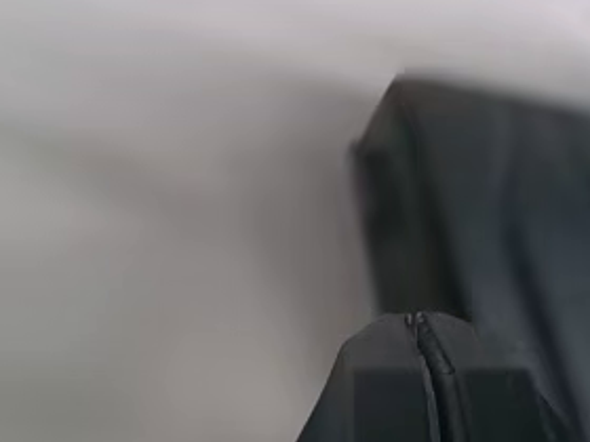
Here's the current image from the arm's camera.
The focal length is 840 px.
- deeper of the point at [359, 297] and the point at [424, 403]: The point at [359, 297].
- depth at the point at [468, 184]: 7.9 inches.
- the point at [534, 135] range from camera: 8.7 inches.
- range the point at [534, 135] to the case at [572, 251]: 1.5 inches.
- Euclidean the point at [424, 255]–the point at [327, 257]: 1.2 inches.
